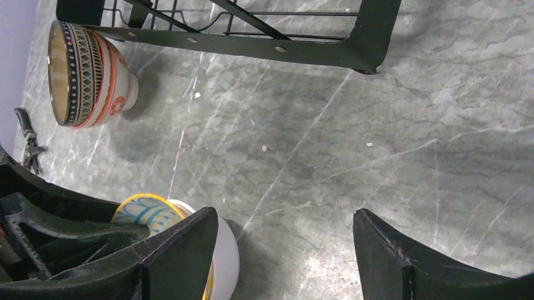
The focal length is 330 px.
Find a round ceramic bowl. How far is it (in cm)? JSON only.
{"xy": [93, 83], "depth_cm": 34.2}
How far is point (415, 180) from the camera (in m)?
0.224
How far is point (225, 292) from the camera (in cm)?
28.0
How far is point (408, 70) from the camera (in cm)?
23.0
